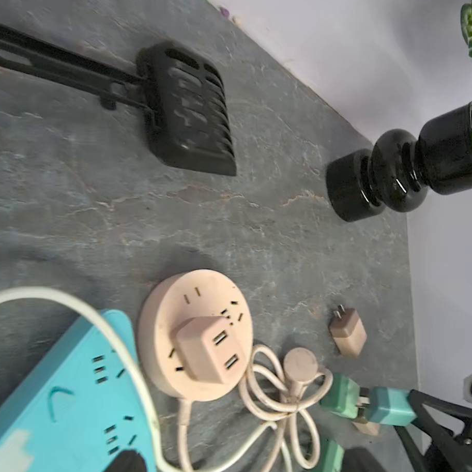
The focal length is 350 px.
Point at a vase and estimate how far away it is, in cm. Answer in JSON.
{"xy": [383, 176], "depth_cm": 44.0}
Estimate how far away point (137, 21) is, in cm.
31.4
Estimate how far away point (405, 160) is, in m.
0.426
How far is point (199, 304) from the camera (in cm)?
28.4
